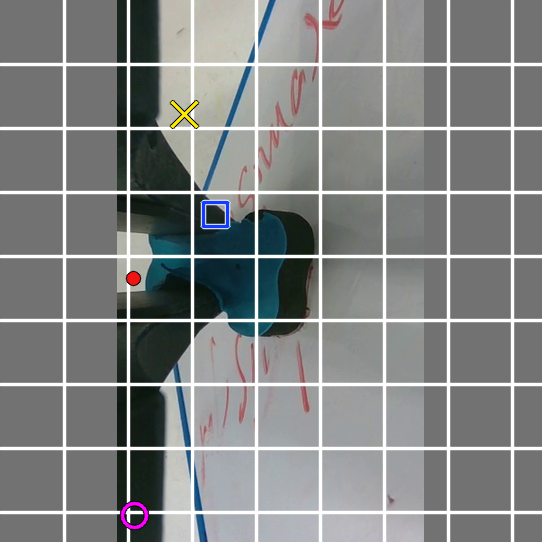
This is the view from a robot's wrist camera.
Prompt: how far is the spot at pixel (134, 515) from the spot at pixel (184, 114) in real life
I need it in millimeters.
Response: 233

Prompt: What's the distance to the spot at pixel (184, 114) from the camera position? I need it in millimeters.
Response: 232

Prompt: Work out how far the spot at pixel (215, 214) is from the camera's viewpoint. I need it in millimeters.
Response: 120

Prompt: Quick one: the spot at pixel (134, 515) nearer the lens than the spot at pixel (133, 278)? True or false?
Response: true

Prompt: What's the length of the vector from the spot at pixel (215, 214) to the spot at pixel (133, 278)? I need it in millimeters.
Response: 174

